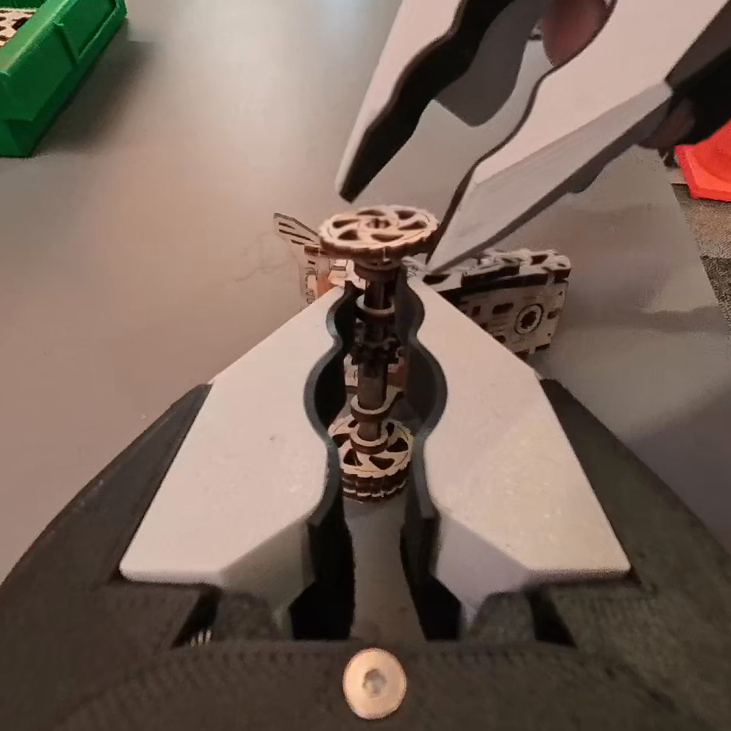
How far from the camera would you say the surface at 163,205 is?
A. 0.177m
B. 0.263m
B. 0.263m
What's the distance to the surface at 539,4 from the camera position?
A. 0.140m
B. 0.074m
A. 0.140m
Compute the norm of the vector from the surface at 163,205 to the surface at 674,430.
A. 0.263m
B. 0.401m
A. 0.263m
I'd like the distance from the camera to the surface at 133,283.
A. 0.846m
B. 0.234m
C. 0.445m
B. 0.234m
